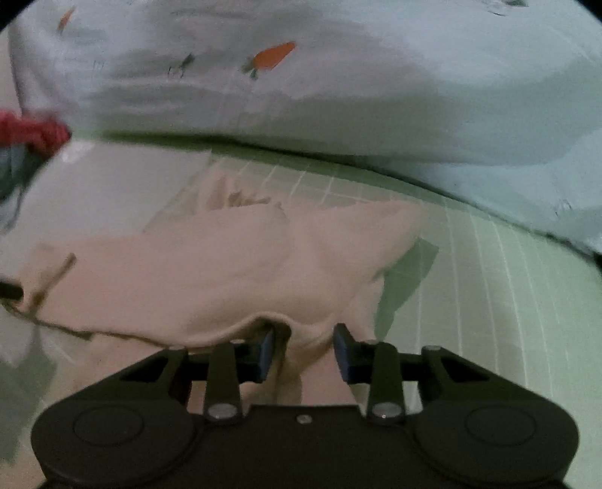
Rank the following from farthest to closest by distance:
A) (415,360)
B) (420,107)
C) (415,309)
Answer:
(420,107) → (415,309) → (415,360)

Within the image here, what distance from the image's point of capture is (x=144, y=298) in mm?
167

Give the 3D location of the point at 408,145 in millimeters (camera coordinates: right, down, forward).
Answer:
(122, -143, 310)

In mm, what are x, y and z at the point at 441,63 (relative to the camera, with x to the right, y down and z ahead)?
(139, -209, 218)

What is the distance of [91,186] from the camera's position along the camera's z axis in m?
0.31

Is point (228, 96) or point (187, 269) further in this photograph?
point (228, 96)

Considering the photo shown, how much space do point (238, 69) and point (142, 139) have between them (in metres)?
0.24

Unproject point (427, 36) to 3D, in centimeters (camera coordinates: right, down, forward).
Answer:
(12.4, -23.6, 20.4)

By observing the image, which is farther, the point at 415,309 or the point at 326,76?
the point at 326,76

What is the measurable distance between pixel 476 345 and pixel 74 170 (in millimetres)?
604

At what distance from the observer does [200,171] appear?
1.101 feet

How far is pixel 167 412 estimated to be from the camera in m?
0.05

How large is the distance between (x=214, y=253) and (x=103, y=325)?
97 mm

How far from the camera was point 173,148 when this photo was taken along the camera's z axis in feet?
1.25

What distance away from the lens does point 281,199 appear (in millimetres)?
307

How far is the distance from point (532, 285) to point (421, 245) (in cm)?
15.3

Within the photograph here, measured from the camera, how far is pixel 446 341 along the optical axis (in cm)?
20.1

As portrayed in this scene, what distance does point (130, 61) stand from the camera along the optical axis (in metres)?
0.29

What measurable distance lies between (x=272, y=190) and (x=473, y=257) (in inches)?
9.46

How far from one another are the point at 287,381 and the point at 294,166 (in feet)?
0.95

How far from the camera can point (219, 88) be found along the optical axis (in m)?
0.30

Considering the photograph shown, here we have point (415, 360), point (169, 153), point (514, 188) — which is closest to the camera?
point (415, 360)

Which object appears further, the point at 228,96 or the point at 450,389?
the point at 228,96
